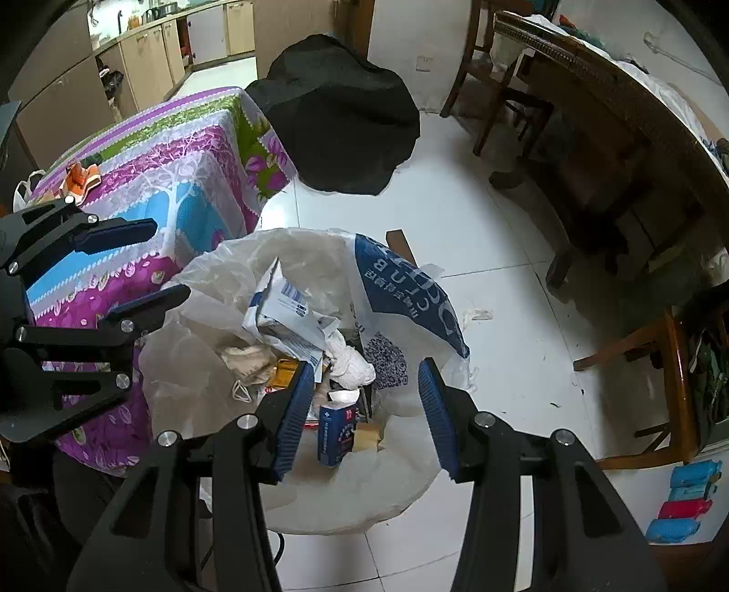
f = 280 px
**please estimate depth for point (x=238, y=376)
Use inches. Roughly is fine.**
11 inches

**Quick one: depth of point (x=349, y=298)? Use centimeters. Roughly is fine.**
28 centimeters

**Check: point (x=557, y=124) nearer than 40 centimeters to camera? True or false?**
False

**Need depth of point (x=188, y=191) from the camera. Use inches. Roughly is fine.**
9 inches

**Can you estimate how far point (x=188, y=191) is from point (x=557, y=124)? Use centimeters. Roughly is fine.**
150 centimeters

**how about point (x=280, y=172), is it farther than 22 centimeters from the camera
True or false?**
True

